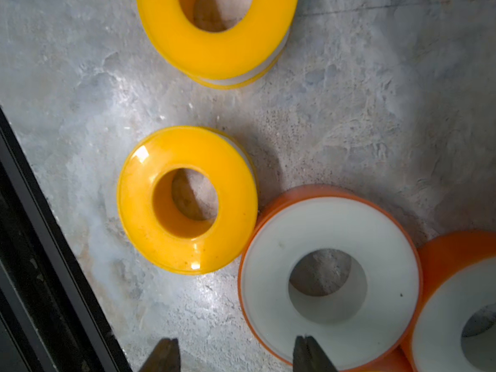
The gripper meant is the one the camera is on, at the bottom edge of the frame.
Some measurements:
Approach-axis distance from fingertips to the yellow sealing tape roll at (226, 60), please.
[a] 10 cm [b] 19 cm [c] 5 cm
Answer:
[c]
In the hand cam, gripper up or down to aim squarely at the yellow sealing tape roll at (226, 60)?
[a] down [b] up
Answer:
[b]
